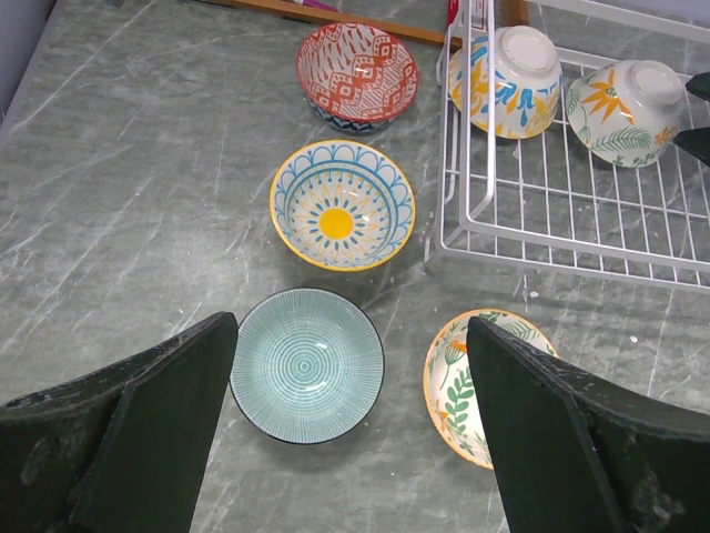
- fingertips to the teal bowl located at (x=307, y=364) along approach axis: 88 millimetres.
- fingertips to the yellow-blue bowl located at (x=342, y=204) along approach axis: 232 millimetres.
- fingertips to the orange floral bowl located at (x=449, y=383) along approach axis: 87 millimetres.
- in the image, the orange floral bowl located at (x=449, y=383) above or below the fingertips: Below.
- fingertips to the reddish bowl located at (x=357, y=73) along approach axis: 372 millimetres.
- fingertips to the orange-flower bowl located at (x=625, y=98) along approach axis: 312 millimetres.
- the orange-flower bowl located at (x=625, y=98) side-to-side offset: Right by 254 millimetres.
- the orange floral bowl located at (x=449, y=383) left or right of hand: Right.
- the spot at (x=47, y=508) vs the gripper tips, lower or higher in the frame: Lower.
